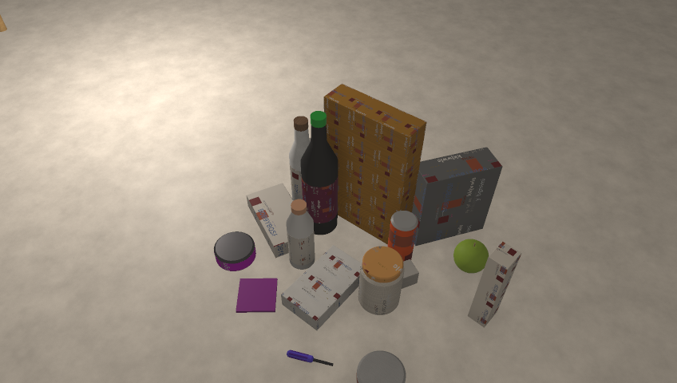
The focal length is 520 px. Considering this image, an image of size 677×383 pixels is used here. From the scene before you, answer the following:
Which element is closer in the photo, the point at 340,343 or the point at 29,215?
the point at 340,343

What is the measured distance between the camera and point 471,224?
1148 mm

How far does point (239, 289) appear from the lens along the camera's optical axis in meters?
1.05

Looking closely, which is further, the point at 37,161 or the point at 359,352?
the point at 37,161

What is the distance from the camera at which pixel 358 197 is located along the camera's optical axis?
1109mm

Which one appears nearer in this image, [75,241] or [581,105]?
[75,241]

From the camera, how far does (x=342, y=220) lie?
3.900 feet

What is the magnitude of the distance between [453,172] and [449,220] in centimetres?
13.2

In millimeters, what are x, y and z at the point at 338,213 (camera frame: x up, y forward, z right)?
(-50, 1192, 1)

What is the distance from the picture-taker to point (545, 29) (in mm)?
1817

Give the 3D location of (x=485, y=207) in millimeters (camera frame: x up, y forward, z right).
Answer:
(-33, 1118, 316)

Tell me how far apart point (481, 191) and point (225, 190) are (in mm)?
592

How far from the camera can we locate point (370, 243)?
44.97 inches

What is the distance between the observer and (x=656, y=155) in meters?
1.36

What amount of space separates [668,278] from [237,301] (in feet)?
2.92

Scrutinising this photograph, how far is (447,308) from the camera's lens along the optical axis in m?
1.03

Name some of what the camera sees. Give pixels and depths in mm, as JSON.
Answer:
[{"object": "box", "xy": [373, 158], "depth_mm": 1004}, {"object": "can", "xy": [403, 233], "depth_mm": 1005}]

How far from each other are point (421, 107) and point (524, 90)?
331mm
